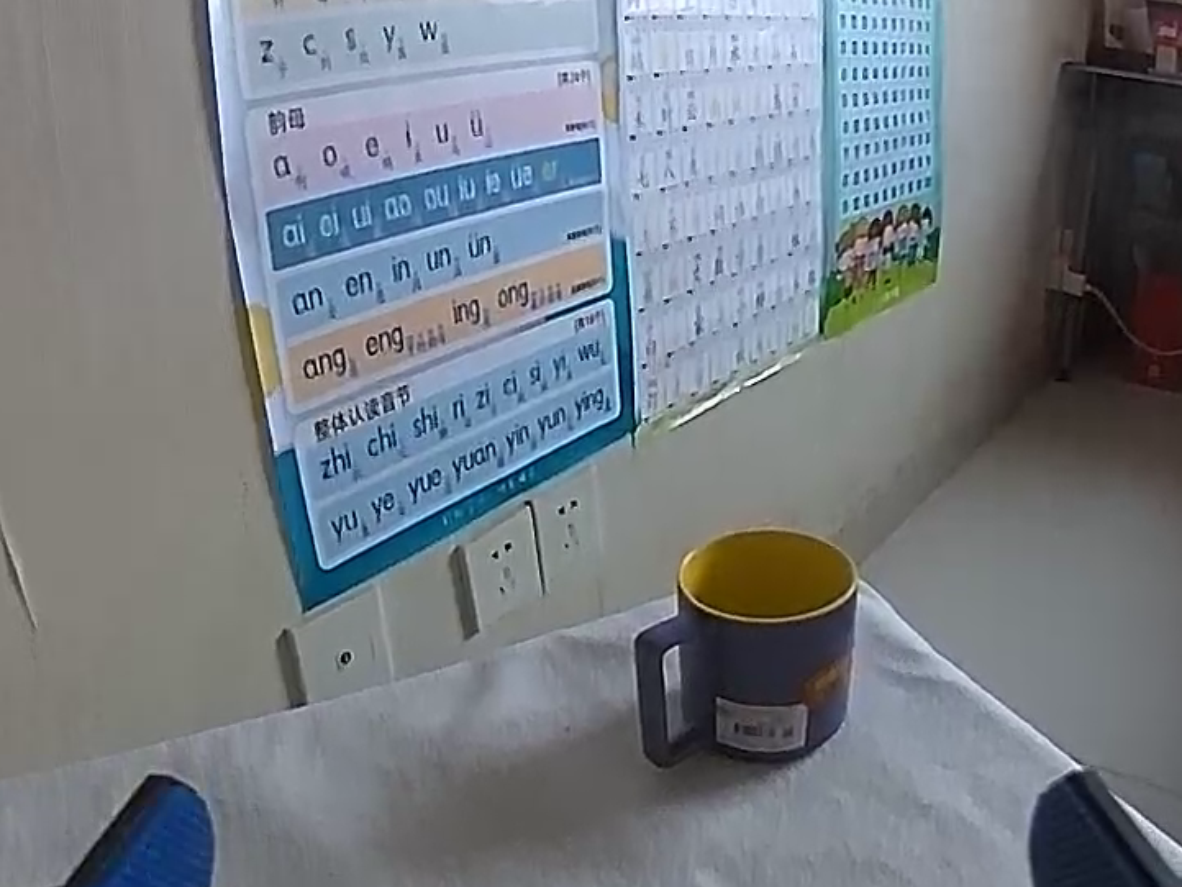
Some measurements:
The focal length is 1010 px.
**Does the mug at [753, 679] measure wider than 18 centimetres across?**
no

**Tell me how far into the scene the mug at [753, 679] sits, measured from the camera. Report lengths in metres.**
0.442

